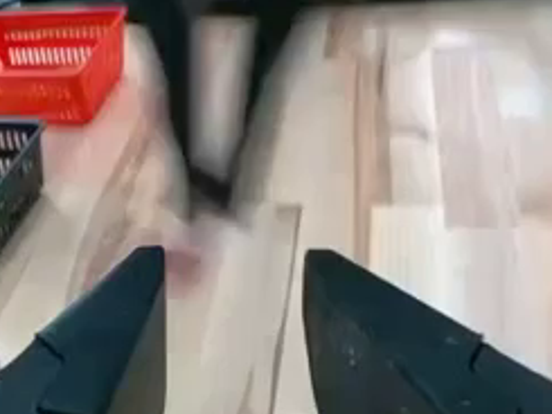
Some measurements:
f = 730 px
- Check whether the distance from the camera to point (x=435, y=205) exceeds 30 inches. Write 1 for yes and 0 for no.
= 0
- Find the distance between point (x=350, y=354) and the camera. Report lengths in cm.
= 8.8
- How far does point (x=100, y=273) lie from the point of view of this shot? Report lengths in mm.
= 458
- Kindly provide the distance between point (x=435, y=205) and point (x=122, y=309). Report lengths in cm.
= 40.8
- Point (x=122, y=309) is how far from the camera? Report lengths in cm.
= 8.2
